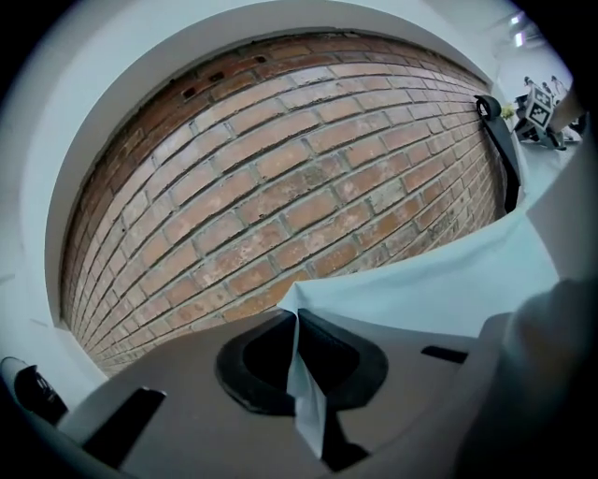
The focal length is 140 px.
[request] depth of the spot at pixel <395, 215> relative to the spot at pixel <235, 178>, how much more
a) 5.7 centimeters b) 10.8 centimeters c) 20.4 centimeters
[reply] a)
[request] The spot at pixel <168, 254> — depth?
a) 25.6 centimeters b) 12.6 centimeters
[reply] a)
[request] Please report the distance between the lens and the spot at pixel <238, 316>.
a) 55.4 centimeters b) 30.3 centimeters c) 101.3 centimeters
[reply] b)
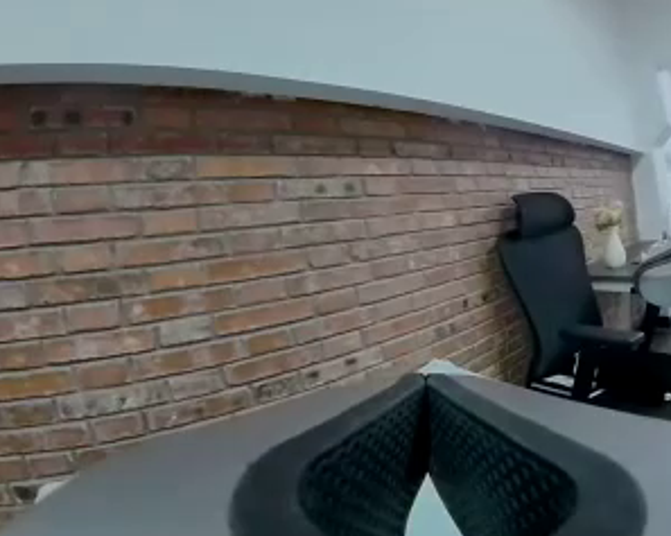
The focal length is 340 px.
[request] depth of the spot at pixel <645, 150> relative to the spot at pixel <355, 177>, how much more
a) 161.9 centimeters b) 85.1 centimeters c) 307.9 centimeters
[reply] b)
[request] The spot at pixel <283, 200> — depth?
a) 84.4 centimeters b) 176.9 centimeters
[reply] a)
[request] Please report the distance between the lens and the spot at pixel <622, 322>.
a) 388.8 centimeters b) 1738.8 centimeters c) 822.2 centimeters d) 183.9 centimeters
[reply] d)
